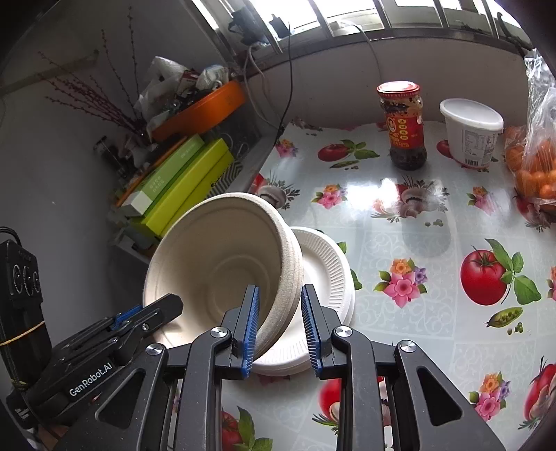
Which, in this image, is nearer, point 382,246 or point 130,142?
point 382,246

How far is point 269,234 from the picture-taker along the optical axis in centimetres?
15.0

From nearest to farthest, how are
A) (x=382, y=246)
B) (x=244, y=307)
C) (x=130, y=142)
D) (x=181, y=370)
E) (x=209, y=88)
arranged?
(x=181, y=370) → (x=244, y=307) → (x=382, y=246) → (x=209, y=88) → (x=130, y=142)

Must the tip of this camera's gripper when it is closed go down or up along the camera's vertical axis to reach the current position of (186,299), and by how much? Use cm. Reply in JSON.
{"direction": "down", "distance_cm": 2.0}

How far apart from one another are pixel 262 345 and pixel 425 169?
1.131 ft

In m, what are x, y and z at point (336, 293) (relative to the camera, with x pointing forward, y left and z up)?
(0.204, -0.059, -0.058)

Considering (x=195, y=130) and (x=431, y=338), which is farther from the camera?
(x=195, y=130)

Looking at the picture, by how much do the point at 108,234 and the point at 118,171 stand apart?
300mm

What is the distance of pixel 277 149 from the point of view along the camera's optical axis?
1.380ft

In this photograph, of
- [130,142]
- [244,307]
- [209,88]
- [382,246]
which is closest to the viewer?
[244,307]

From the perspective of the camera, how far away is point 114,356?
0.072m

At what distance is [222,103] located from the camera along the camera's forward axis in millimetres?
444

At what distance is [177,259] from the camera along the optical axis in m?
0.176

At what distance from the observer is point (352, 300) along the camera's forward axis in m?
0.199

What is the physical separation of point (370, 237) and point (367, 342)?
205 mm

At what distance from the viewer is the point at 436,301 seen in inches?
6.60

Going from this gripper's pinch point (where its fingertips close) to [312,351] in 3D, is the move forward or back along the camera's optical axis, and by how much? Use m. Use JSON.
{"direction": "back", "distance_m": 0.054}

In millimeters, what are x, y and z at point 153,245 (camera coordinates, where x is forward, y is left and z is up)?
(504, 334, -24)

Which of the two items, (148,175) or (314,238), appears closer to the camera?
(314,238)

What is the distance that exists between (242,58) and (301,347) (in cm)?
66.0

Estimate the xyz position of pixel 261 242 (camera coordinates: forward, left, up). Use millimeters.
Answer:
(163, 12, -5)

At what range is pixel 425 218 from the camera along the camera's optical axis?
229mm

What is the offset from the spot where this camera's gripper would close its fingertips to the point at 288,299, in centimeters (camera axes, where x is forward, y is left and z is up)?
(-2.3, -0.4, 0.4)

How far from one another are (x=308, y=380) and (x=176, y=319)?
0.470ft

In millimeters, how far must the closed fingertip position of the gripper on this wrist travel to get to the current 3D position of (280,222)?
45

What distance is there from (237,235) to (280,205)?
20.6cm

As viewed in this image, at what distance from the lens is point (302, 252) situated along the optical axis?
26.2 centimetres
